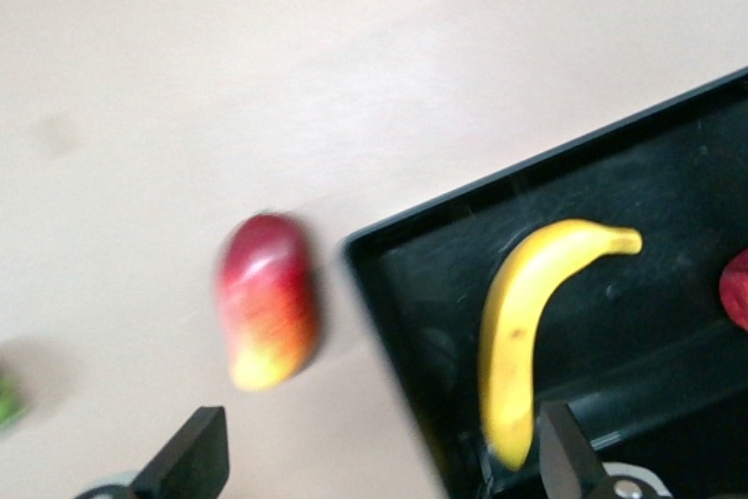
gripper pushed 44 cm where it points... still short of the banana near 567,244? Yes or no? no
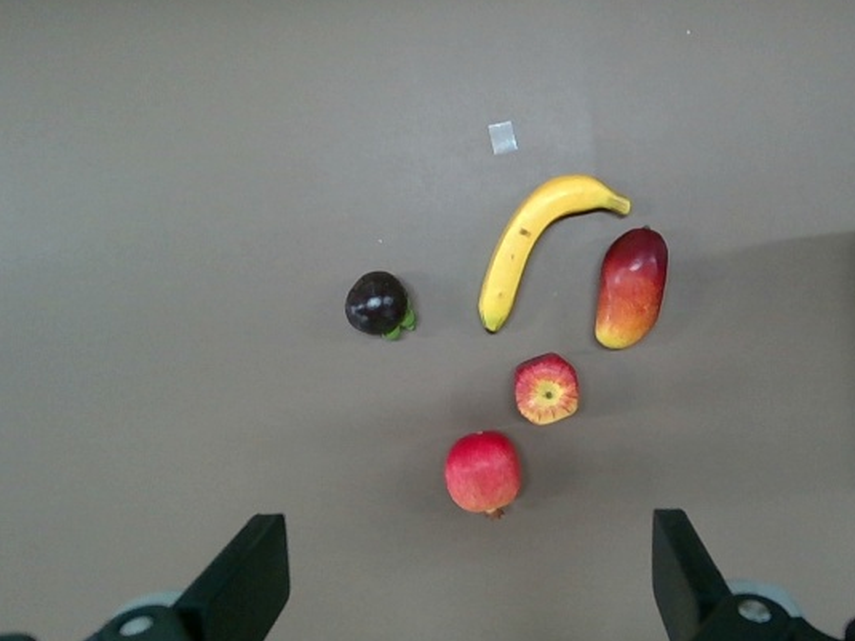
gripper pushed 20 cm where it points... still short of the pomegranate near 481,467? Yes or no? yes
